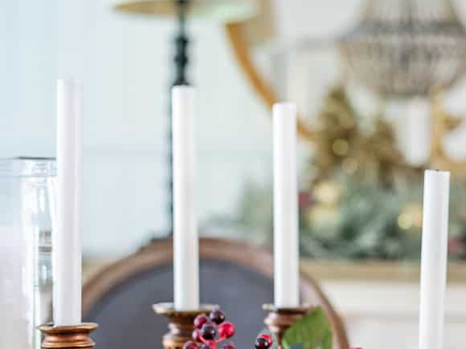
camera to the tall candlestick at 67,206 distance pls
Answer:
4.4 ft.
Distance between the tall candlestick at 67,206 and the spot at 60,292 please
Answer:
0.3 ft.
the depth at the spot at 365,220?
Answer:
14.9 ft.
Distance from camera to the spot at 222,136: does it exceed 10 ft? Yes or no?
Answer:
Yes.
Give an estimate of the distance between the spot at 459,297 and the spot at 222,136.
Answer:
3.3 ft.
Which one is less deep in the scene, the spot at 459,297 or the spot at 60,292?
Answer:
The spot at 60,292.
